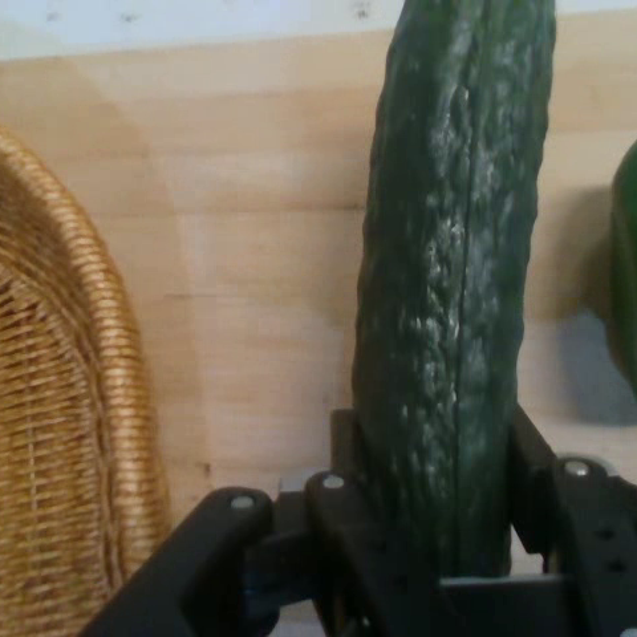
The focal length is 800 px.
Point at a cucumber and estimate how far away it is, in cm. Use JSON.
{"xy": [461, 126], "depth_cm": 15.5}
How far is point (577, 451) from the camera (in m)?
0.26
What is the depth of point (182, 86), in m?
0.31
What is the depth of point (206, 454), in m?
0.28
